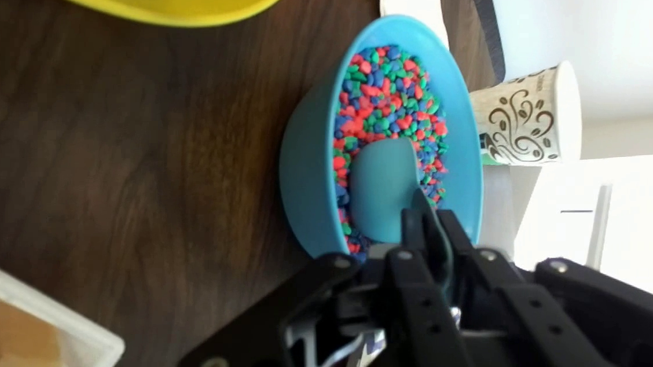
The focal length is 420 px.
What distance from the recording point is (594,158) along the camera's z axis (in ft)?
4.548

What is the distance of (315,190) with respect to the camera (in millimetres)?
195

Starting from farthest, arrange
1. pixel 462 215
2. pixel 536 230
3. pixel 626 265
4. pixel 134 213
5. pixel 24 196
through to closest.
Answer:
pixel 536 230, pixel 626 265, pixel 462 215, pixel 134 213, pixel 24 196

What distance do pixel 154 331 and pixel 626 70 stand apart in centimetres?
170.1

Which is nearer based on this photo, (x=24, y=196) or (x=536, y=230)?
(x=24, y=196)

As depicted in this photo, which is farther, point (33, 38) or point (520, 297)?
point (33, 38)

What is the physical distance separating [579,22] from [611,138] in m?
0.410

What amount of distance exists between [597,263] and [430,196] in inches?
40.60

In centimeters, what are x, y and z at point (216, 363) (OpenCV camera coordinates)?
(-2.2, 3.6, 8.5)

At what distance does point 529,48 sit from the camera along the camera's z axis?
153.6cm

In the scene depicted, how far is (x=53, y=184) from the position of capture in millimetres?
163

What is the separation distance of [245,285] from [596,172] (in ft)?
4.817

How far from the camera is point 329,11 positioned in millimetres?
289

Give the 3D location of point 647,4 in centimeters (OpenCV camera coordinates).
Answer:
(99.6, -55.6, 128.7)

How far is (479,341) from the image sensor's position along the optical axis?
0.092 m

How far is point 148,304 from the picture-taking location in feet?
0.620

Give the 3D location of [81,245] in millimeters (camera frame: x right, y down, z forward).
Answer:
(-95, 24, 169)

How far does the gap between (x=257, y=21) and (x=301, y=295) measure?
0.182m

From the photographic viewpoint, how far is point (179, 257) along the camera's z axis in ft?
0.657

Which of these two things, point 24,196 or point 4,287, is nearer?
point 4,287

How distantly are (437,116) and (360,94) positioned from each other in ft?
0.258

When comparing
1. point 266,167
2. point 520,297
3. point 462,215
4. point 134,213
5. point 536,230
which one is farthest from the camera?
point 536,230

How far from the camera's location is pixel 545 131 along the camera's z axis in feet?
1.053
